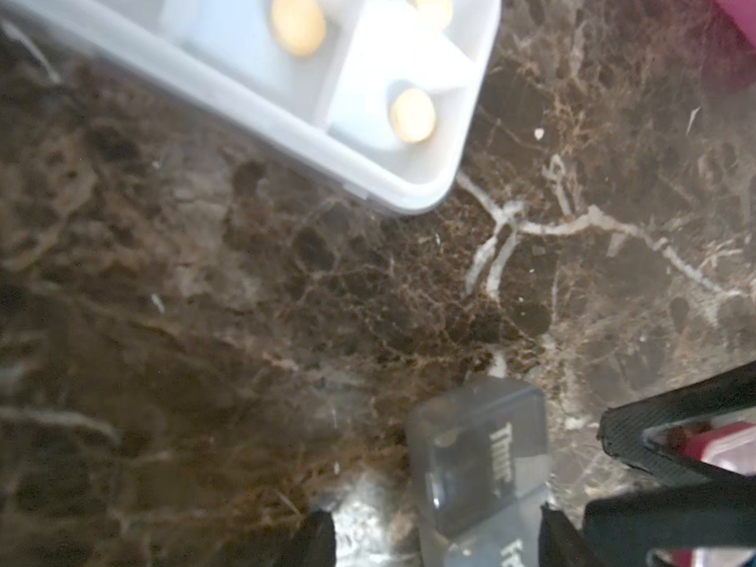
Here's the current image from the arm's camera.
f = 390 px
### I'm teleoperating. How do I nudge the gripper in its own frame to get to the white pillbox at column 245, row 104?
left 35 millimetres; up 88 millimetres; forward 19 millimetres

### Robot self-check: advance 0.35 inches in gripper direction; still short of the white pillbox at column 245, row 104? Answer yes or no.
yes

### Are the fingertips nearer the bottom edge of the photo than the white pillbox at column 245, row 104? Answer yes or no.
yes

